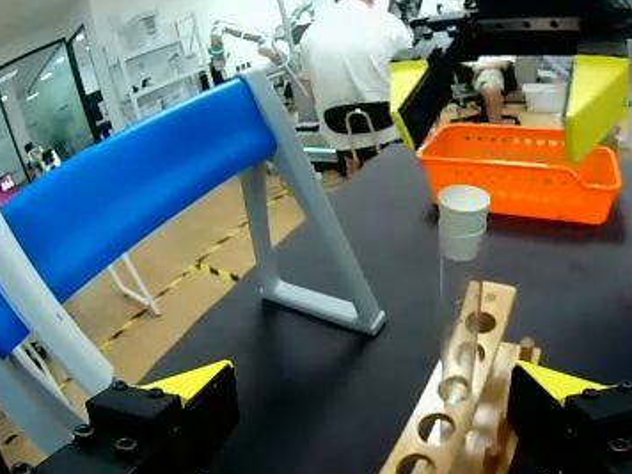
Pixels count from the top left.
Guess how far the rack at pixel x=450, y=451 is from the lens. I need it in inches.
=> 6.9 in
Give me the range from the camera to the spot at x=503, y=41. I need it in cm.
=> 16.4 cm
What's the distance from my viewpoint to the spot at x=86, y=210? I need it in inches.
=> 7.8 in
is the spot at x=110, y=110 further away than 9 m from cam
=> no
